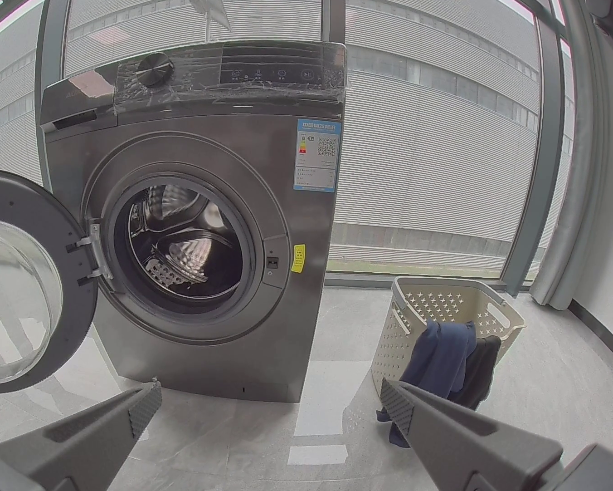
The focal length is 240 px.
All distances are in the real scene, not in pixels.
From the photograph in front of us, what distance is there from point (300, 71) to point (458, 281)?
75.8 cm

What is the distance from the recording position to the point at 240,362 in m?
0.52

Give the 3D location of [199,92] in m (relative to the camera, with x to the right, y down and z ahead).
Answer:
(-0.151, -0.236, 0.298)

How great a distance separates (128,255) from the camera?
1.463ft

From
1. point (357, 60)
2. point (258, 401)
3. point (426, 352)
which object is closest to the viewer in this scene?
point (426, 352)

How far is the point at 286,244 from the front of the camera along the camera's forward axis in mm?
419

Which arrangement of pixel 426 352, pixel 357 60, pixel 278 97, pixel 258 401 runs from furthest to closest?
pixel 357 60 > pixel 258 401 > pixel 426 352 > pixel 278 97

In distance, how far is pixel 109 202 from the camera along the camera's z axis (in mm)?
357

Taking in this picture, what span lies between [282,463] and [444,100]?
65.33 inches

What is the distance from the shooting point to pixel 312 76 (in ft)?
1.02

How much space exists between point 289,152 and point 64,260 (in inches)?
18.53

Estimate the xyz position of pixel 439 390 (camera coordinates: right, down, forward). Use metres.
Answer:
(0.309, 0.312, 0.441)

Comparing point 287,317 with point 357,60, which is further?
point 357,60

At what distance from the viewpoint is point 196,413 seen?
0.52 m

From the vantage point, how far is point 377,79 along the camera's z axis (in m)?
1.02

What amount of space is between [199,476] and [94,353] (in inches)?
23.92

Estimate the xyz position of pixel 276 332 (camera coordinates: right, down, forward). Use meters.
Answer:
(-0.062, 0.190, 0.490)

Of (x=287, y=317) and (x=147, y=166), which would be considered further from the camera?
(x=287, y=317)

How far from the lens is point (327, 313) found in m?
1.08

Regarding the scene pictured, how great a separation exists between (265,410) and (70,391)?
65.3cm

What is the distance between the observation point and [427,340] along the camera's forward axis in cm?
45.6

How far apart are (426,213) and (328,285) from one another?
69.9 centimetres

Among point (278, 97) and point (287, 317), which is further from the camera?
point (287, 317)
